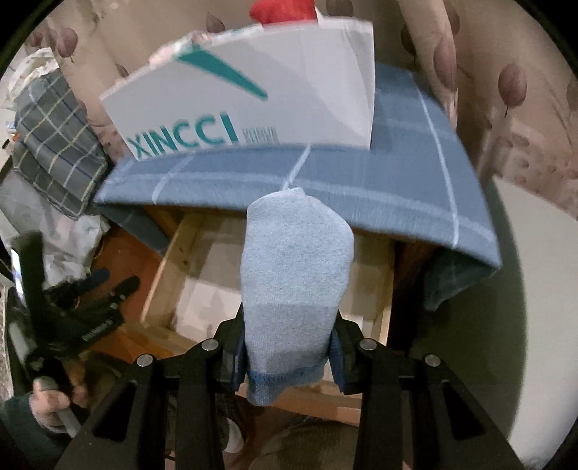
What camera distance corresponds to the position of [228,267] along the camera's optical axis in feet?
1.284

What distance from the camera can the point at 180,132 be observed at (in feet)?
0.622

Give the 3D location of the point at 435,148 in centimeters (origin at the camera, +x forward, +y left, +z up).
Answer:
(16.7, -14.3, 9.5)

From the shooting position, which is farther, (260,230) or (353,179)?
(353,179)

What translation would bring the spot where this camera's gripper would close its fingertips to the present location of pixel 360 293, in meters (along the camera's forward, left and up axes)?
(0.208, -0.113, -0.039)

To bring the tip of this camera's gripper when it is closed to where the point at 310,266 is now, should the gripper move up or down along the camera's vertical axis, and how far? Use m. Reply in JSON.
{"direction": "up", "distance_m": 0.028}

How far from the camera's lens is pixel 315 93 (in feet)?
0.458

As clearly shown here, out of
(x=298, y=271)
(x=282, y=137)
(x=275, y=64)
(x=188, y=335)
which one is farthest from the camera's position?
(x=188, y=335)

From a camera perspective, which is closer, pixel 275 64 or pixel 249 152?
pixel 275 64

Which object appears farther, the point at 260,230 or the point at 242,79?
the point at 242,79

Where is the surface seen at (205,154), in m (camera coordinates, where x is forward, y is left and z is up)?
(0.206, 0.087, 0.094)

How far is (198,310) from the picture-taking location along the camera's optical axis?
36.1 centimetres

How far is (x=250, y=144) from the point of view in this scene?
192 millimetres

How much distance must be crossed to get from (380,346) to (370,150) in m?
0.160

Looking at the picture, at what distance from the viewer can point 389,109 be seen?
211mm

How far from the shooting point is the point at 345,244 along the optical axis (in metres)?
0.093

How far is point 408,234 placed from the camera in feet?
0.416

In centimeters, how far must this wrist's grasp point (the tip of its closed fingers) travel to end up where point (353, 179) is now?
10.1

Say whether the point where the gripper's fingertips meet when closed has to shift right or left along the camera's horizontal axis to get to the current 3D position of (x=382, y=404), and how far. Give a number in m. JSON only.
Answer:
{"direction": "right", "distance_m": 0.026}

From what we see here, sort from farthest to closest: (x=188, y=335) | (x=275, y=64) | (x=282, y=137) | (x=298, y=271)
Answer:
(x=188, y=335)
(x=282, y=137)
(x=275, y=64)
(x=298, y=271)

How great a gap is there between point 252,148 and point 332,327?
6.81 inches

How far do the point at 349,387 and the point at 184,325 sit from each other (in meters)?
0.367

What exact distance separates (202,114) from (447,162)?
22.9 cm

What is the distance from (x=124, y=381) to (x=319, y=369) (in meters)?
0.085

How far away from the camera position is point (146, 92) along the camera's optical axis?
0.142 metres

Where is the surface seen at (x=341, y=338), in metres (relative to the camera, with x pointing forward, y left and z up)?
(0.086, -0.022, -0.039)

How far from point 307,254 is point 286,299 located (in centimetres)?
2.0
